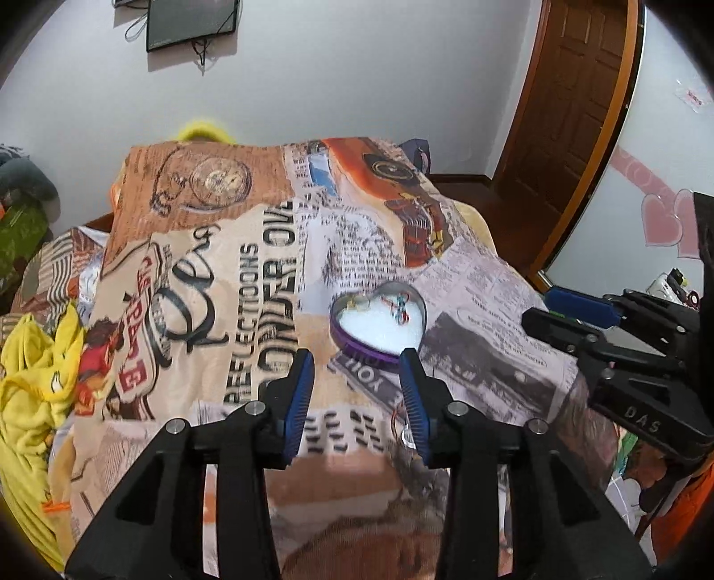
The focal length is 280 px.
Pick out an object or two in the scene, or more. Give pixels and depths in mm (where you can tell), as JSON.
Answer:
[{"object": "brown wooden door", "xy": [576, 102]}, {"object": "printed blanket", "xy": [250, 250], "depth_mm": 319}]

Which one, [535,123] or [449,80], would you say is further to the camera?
[535,123]

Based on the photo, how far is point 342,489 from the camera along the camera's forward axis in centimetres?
15.2

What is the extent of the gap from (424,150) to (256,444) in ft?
5.071

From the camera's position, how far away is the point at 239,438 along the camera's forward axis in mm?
62

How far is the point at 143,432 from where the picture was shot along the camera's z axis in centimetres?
16.9

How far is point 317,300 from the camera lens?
302mm

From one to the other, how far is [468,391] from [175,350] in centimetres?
29.2

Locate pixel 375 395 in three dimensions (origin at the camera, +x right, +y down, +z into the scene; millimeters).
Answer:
(17, 101, 245)

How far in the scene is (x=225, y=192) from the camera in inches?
18.37

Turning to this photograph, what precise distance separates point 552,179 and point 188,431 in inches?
83.14

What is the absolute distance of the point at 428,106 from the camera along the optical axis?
1373 millimetres

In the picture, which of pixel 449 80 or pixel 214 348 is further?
pixel 449 80

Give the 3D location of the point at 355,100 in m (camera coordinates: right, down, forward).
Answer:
(-0.012, -0.984, 1.200)

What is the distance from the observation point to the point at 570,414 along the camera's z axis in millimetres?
208

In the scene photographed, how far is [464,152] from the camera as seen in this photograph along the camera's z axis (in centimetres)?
177.7

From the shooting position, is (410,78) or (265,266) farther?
(410,78)

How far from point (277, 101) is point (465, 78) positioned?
1186 mm
